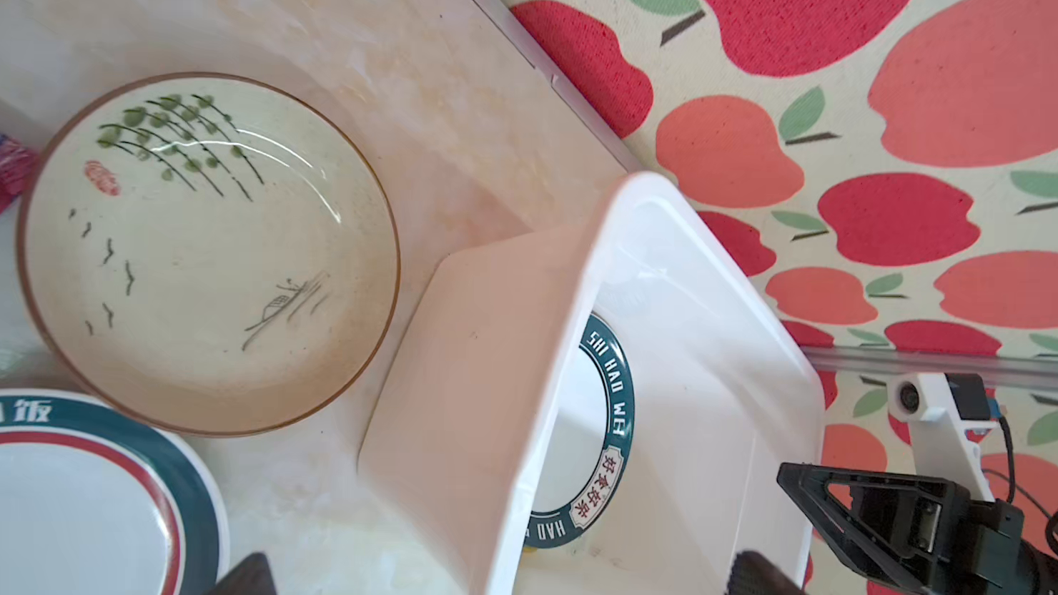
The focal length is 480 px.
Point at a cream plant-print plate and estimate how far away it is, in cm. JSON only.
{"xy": [206, 252], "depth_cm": 26.4}
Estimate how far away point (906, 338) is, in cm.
75.5
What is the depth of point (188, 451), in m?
0.250
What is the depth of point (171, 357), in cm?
25.4
